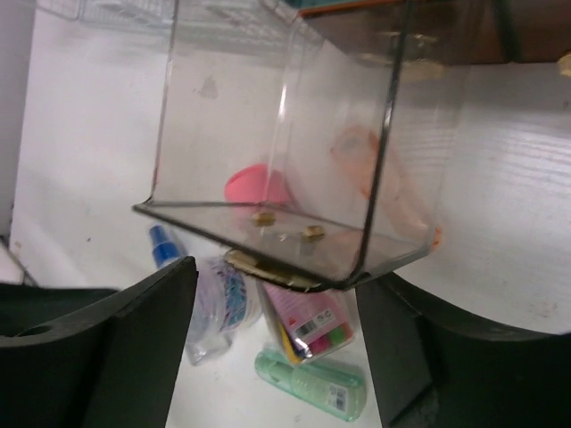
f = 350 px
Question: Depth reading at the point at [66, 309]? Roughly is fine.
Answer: About 228 millimetres.

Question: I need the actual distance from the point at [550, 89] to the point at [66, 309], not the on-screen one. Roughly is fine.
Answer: Around 301 millimetres, point to point.

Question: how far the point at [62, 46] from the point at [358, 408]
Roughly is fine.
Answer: It comes to 589 millimetres.

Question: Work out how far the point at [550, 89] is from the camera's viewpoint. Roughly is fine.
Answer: It's roughly 164 millimetres from the lens.

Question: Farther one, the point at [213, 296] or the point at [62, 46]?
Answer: It would be the point at [62, 46].

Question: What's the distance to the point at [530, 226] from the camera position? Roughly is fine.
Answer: Somewhere near 168 millimetres.

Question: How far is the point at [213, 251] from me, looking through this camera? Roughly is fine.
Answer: Its depth is about 304 millimetres.

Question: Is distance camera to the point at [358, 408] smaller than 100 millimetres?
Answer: no

